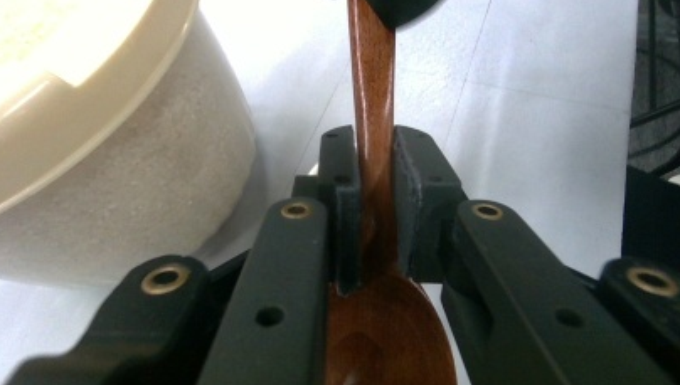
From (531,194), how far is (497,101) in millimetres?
74

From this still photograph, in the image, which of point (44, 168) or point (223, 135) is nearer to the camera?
point (44, 168)

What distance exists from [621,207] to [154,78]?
0.816ft

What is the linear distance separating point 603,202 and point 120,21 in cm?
25.3

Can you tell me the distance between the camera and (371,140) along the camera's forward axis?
0.338ft

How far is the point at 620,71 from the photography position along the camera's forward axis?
25.2 centimetres

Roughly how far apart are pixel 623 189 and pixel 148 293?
25.5cm

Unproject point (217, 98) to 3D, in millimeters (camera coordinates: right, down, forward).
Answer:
(-61, -48, 185)

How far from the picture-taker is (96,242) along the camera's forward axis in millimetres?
164

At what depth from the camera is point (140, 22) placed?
118 mm

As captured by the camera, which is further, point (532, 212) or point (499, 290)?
point (532, 212)

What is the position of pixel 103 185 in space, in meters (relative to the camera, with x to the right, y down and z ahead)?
(-0.092, -0.003, 0.142)

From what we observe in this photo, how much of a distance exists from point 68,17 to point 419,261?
13.4 centimetres

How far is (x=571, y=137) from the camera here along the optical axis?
0.235 meters

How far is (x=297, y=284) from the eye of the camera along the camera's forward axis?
0.061 meters

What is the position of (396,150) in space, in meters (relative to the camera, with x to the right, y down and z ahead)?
(0.016, -0.012, 0.106)

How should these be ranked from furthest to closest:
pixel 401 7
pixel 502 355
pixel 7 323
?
pixel 7 323, pixel 401 7, pixel 502 355

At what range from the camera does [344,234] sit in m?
0.086

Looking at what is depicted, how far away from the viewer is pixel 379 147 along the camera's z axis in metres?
0.103

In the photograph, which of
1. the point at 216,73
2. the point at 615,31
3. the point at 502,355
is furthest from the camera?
the point at 615,31

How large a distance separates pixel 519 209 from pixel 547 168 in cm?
3.5

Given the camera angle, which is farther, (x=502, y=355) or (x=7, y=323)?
(x=7, y=323)

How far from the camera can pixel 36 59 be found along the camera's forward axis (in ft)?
0.368
